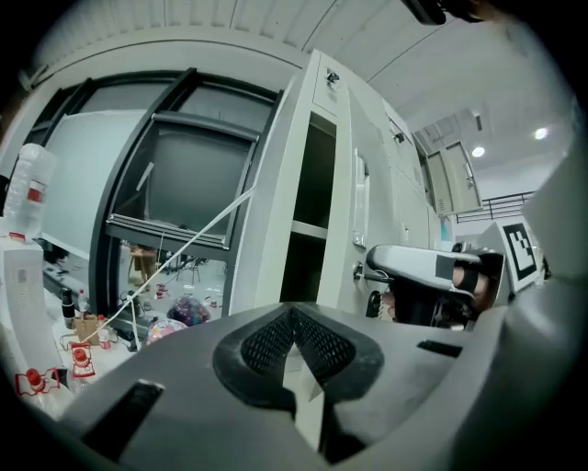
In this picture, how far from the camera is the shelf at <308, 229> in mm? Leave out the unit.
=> 248
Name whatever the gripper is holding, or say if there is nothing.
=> Nothing visible
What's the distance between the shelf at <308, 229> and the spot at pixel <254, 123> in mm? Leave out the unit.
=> 1298
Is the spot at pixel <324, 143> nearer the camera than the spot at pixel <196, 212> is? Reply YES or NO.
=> YES
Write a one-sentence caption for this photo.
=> A fisheye view from a robot gripper shows a tall light-coloured cabinet beside a dark-framed window in a bright room.
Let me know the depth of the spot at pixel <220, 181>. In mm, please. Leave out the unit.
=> 855
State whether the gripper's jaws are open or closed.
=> The gripper looks closed, with its fingertips meeting.
